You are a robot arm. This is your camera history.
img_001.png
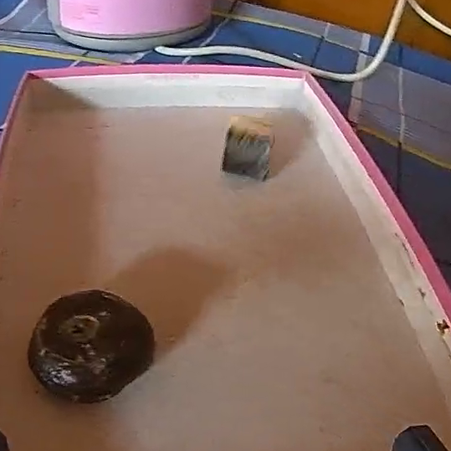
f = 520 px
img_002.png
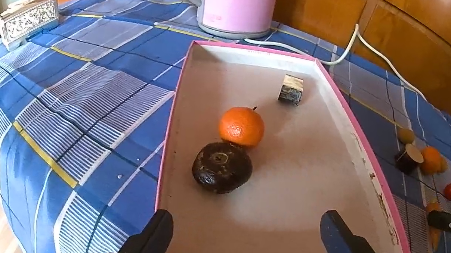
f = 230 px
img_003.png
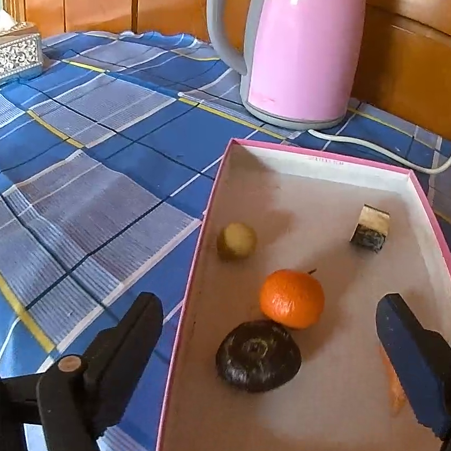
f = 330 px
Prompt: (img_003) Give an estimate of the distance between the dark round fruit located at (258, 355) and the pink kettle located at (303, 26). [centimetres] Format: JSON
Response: {"answer_cm": 31.6}

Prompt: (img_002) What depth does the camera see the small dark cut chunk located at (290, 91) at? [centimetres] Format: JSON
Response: {"answer_cm": 24.7}

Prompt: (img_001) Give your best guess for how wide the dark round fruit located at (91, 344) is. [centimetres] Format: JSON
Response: {"answer_cm": 4.3}

